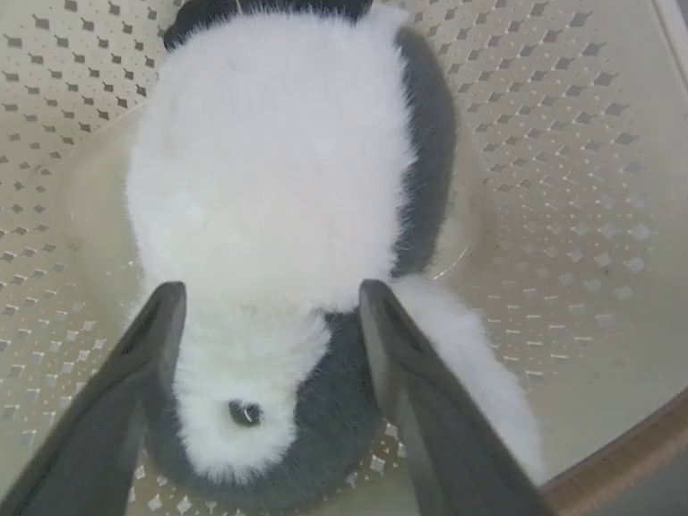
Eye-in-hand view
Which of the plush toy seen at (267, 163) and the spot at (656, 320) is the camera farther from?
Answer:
spot at (656, 320)
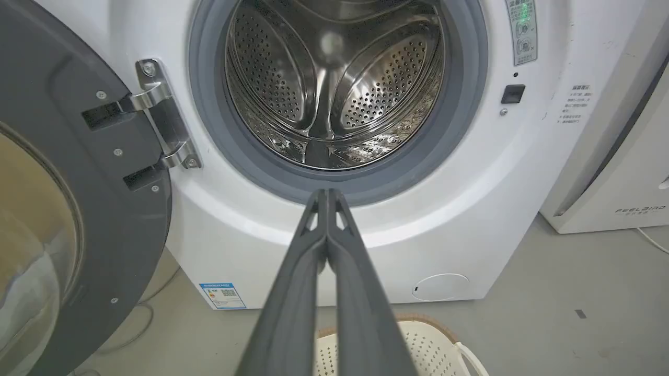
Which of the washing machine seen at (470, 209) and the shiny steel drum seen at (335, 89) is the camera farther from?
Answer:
shiny steel drum
